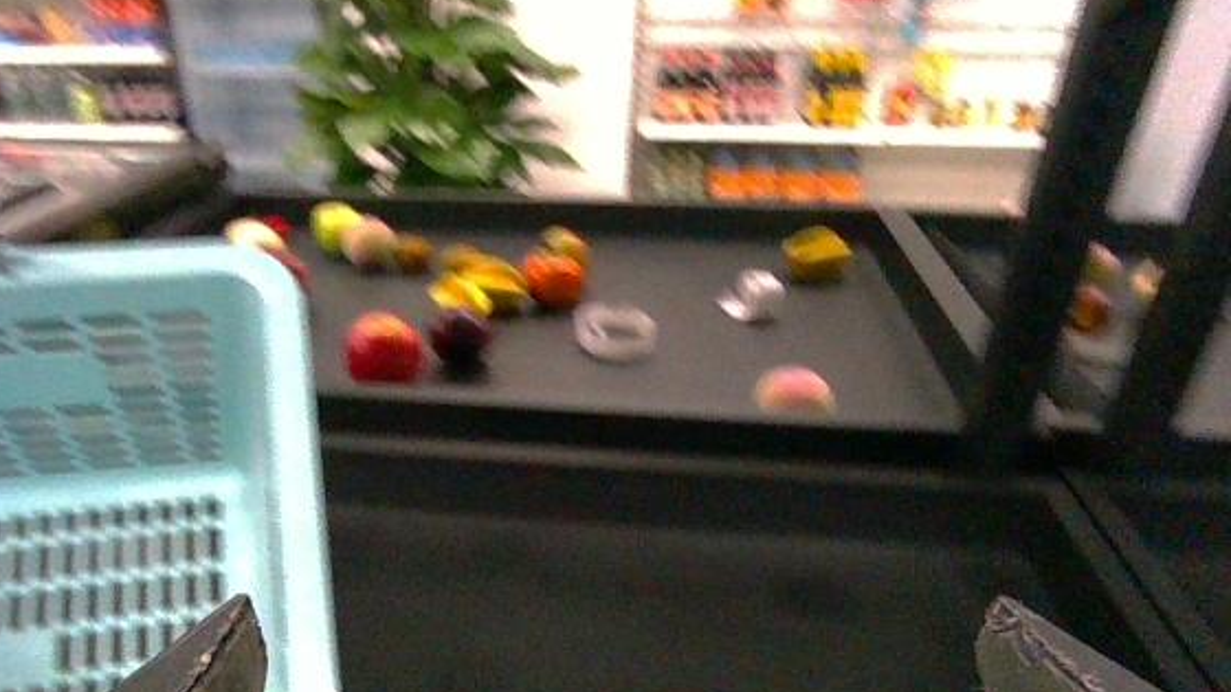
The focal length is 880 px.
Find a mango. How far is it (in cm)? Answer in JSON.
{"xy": [794, 389], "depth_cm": 96.3}
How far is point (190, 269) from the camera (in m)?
0.408
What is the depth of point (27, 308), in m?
0.398
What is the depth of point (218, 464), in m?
0.520
